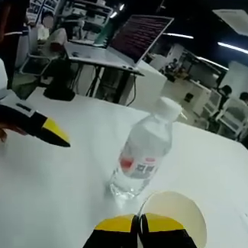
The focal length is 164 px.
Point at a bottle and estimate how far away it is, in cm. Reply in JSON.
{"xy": [141, 156], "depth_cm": 20.8}
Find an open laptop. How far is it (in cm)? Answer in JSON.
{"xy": [141, 37], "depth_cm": 53.9}
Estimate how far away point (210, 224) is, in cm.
29.7
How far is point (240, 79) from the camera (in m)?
3.627
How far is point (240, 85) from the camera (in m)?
3.676
